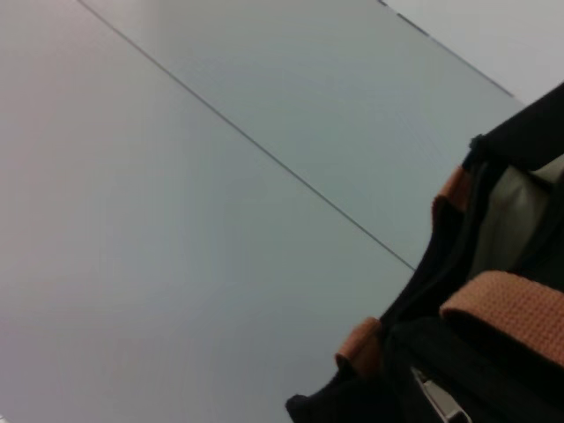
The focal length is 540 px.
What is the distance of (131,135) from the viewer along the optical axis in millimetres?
567

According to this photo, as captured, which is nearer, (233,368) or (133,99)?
(233,368)

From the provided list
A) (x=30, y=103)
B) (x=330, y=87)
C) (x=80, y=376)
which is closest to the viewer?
(x=80, y=376)

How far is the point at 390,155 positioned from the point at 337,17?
0.22 meters

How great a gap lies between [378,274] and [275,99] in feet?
0.79

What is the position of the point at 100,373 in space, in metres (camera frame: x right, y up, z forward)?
(-0.146, -0.133, 0.451)

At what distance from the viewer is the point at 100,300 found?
479 millimetres

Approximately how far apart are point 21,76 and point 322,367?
430mm

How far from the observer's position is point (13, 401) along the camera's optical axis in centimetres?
42.5

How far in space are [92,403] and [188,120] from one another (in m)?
0.30

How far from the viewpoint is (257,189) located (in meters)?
0.57

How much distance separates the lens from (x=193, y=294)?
501 millimetres

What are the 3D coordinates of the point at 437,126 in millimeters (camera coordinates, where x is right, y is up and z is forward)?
(201, 110, 674)

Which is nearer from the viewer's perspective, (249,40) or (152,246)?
(152,246)

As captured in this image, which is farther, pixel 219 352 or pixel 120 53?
pixel 120 53

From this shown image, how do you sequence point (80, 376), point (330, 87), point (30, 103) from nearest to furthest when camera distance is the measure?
1. point (80, 376)
2. point (30, 103)
3. point (330, 87)

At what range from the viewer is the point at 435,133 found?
0.67m

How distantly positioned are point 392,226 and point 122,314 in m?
0.30

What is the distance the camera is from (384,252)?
1.874 feet

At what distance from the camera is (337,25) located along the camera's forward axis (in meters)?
0.72

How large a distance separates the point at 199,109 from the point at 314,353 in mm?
294

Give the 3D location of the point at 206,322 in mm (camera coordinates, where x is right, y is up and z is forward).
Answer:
(-63, -99, 492)

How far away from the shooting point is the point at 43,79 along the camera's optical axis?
57.6 cm
